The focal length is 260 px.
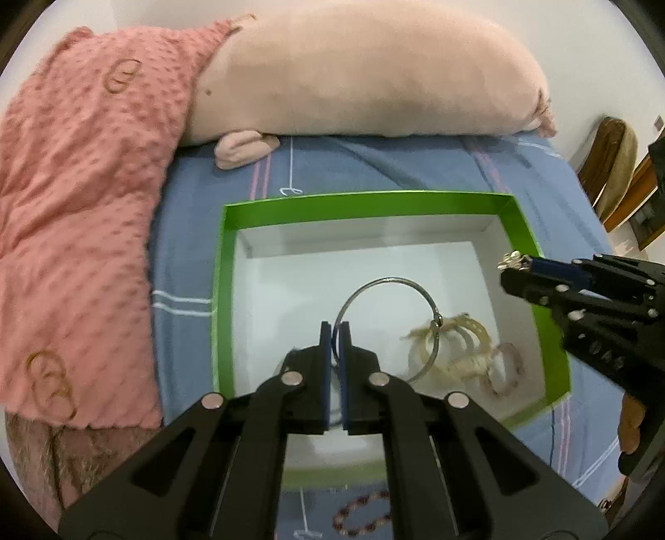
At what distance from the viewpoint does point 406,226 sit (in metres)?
0.239

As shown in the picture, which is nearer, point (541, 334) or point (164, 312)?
point (541, 334)

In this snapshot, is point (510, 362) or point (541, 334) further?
point (510, 362)

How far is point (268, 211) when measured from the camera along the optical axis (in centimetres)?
19.8

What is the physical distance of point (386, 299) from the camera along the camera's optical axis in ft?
0.764

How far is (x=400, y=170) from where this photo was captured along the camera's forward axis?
30.0 centimetres

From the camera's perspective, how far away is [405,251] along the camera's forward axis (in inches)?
10.00

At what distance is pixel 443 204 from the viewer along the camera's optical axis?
0.698ft

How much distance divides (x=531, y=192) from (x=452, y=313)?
278 millimetres

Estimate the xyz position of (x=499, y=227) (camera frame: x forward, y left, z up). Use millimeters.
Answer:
(234, -182, 42)

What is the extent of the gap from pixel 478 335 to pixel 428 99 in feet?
0.909

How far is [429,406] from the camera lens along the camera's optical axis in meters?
0.070

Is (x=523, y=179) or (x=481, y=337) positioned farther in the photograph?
(x=523, y=179)

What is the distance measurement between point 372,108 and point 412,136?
0.328 feet

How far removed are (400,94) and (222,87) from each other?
22.3cm

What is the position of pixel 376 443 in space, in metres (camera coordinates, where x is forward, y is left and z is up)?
(0.177, -0.038, -0.151)

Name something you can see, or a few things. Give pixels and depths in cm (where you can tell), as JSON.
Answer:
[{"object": "silver bangle", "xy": [388, 328]}, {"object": "green-rimmed box", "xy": [365, 201], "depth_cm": 20.2}]

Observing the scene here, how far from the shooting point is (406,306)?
230 mm
